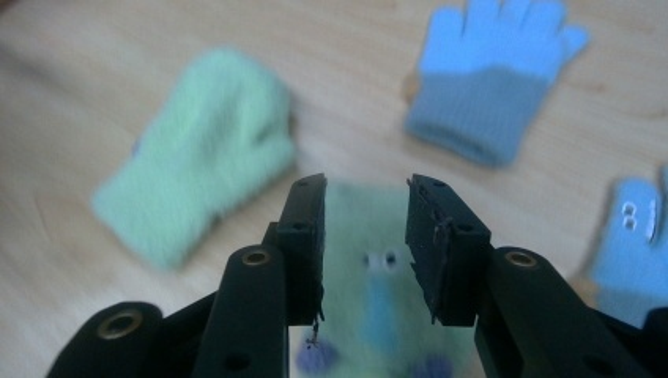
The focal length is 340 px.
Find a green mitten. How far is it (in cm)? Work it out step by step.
Location: (215, 151)
Opposite edges: (138, 252), (269, 73)
Apparent size = sqrt((269 - 138)^2 + (252 - 73)^2) = 222 px
Physical size ≈ 10.8 cm
Depth = focal length * physical size / apparent size = 340 * 10.8 / 222 = 16.5 cm
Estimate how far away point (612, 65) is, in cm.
20.2
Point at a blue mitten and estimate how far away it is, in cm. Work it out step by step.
Location: (500, 49)
Opposite edges: (426, 42), (546, 94)
Apparent size = sqrt((546 - 426)^2 + (94 - 42)^2) = 131 px
Physical size ≈ 7.4 cm
Depth = focal length * physical size / apparent size = 340 * 7.4 / 131 = 19.2 cm
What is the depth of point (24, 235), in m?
0.178
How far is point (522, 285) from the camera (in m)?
0.063
